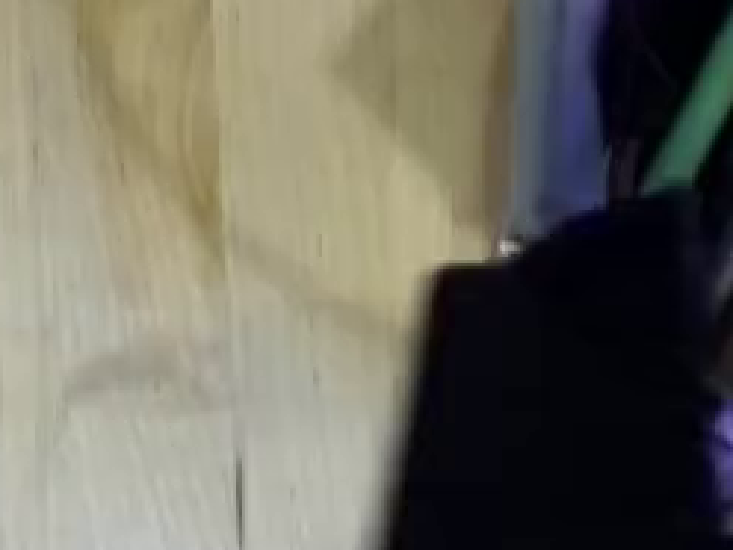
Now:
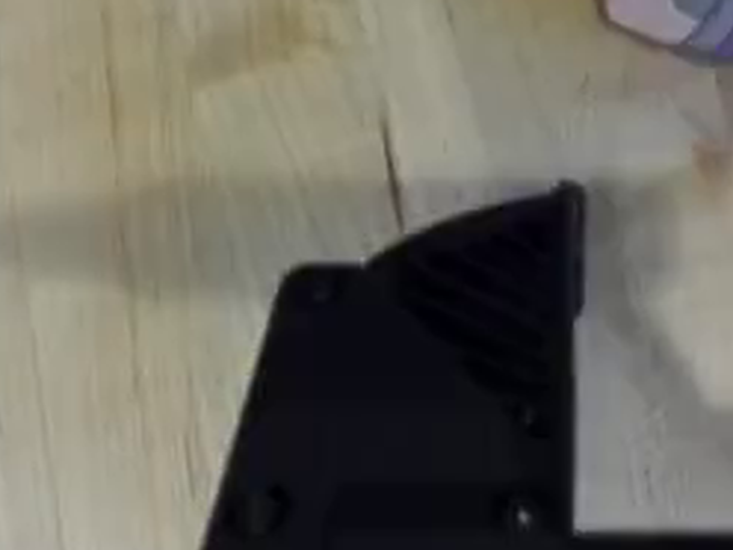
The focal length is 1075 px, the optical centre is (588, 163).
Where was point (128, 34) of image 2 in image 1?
[12, 342]
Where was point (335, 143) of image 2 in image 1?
[190, 471]
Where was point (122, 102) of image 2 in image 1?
[3, 401]
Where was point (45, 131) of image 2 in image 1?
out of view
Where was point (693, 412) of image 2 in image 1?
out of view
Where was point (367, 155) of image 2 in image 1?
[218, 486]
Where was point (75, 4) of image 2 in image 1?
out of view
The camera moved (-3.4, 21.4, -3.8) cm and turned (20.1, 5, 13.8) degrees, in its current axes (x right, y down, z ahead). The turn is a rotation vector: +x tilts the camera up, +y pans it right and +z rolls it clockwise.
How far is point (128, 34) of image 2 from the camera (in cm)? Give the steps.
In image 1: (12, 342)
Lens distortion: small
With the camera's turn undone = (12, 342) rotated by (-20.1, -5, -13.8) degrees = (-100, 981)
Disparity in y = 981 - 34 = 947 px
Pixels from centre = 981 - 163 = 818 px
Depth = (focal length * move down - pixels from centre * move ahead) / disparity = (1075 * 21.4 - 818 * (-3.8)) / 947 = (23005 - (-3108.4)) / 947 = 26113.4 / 947 = 27.6 cm
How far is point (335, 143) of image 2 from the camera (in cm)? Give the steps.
In image 1: (190, 471)
Lens distortion: small
With the camera's turn undone = (190, 471) rotated by (-20.1, -5, -13.8) degrees = (141, 1099)
Disparity in y = 1099 - 143 = 956 px
Pixels from centre = 1099 - 163 = 936 px
Depth = (focal length * move down - pixels from centre * move ahead) / disparity = (1075 * 21.4 - 936 * (-3.8)) / 956 = (23005 - (-3556.8)) / 956 = 26561.8 / 956 = 27.8 cm
